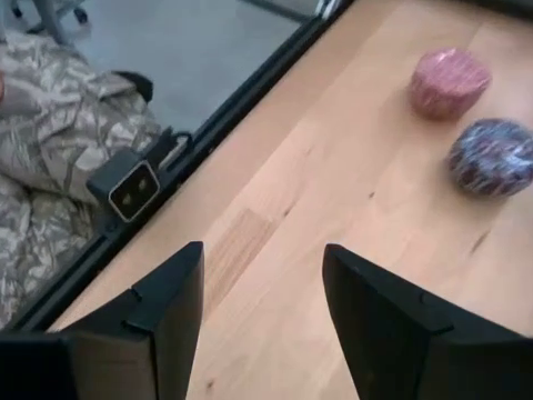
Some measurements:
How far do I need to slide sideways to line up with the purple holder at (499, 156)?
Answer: Right: 19.2cm
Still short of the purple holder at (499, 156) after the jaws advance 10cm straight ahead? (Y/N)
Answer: Y
